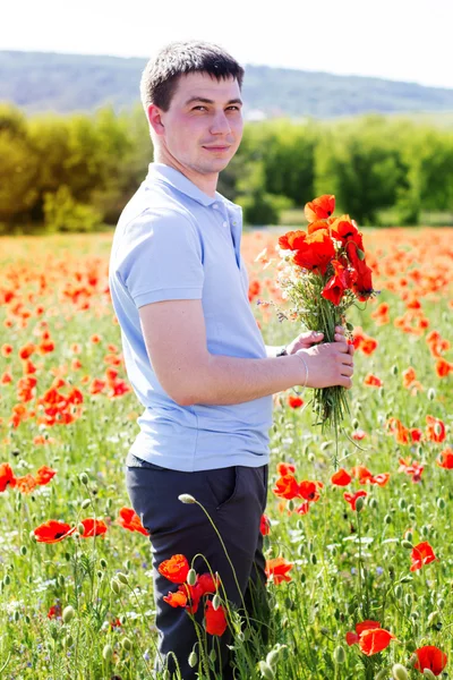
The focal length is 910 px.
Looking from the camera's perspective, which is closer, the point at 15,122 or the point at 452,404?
the point at 452,404

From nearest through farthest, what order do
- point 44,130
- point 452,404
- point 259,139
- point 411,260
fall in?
point 452,404 → point 411,260 → point 44,130 → point 259,139

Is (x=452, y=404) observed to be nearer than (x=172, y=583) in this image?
No

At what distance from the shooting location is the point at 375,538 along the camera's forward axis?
3.66m

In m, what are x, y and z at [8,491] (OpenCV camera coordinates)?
(-1.08, 0.75, 4.49)

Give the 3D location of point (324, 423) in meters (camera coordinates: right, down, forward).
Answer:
(0.28, 0.24, 2.61)

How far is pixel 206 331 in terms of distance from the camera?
2.28m

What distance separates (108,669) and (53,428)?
114 inches

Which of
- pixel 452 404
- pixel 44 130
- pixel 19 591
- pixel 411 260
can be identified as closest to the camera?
pixel 19 591

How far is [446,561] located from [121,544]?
137cm

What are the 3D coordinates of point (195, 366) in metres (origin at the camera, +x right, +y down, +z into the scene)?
(-0.07, 0.06, 2.12)

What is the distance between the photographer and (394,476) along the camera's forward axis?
4305 millimetres

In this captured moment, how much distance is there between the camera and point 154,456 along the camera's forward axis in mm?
2295

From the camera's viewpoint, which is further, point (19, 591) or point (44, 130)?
point (44, 130)

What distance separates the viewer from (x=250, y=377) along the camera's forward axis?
7.25ft

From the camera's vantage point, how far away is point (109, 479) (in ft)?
15.0

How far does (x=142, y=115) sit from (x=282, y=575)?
1992 inches

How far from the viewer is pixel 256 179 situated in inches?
2137

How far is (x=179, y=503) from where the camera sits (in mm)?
2283

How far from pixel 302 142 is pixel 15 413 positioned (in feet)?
207

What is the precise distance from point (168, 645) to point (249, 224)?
44215 millimetres

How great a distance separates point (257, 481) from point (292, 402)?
1.79m

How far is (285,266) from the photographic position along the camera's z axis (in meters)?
2.57
